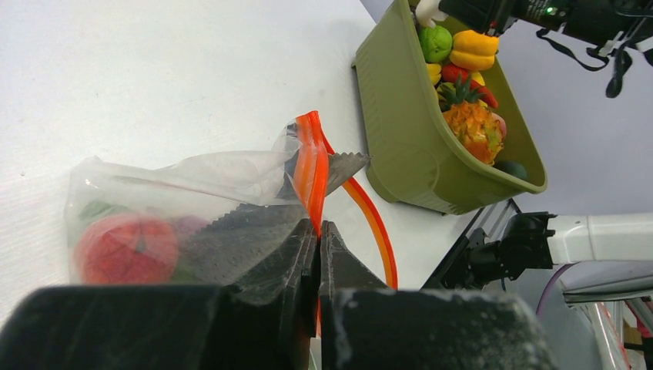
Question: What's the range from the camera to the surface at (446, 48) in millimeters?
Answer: 626 mm

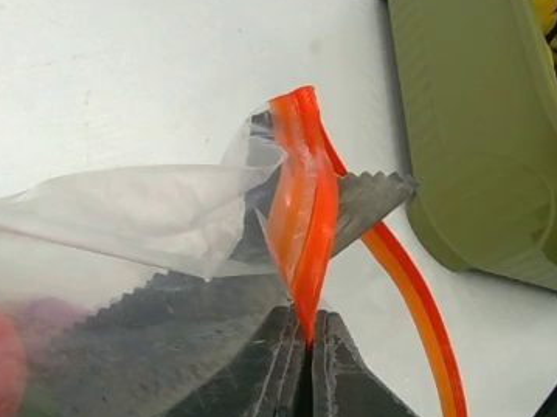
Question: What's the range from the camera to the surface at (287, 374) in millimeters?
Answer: 104 mm

